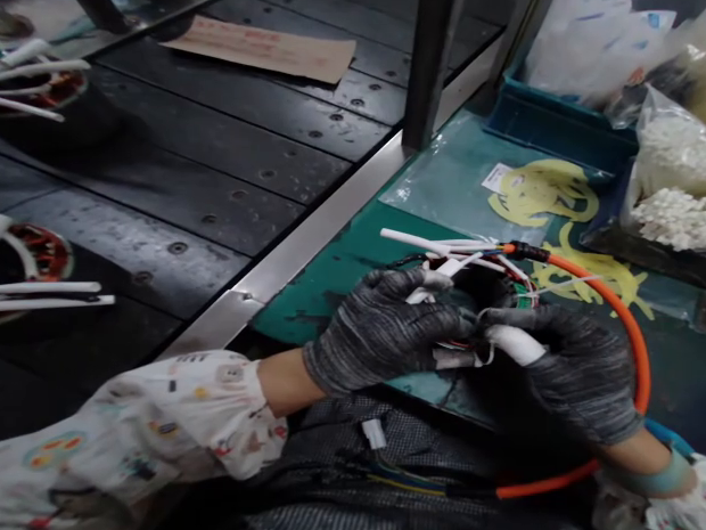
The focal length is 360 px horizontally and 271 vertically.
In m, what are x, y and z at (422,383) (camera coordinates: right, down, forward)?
(0.064, 0.146, 0.317)

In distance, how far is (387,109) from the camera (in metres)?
0.509

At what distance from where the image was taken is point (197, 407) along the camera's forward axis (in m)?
0.246

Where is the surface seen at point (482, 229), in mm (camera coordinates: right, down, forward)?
(153, -56, 402)

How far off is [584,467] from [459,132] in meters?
0.525

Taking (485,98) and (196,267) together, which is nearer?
(196,267)

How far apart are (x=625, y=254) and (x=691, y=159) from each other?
0.155 m

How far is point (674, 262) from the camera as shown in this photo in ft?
1.167

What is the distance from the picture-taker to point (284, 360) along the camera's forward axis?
0.288m

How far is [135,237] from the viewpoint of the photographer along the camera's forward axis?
1.382ft

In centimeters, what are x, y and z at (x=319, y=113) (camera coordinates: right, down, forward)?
(-3.9, -26.5, 50.6)

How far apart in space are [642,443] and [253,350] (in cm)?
38.1

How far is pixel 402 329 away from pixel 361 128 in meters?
0.388

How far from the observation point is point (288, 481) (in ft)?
1.203

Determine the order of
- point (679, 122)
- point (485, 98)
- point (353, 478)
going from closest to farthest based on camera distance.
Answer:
point (679, 122) → point (353, 478) → point (485, 98)

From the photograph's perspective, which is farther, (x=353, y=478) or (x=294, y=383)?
(x=353, y=478)

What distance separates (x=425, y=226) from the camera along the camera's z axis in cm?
40.7

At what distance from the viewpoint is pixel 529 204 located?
1.381 feet

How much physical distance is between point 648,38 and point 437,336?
1.542 ft

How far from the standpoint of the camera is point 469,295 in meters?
0.362

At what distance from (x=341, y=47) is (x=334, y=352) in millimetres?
585

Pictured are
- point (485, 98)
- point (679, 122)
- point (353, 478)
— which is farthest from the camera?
point (485, 98)
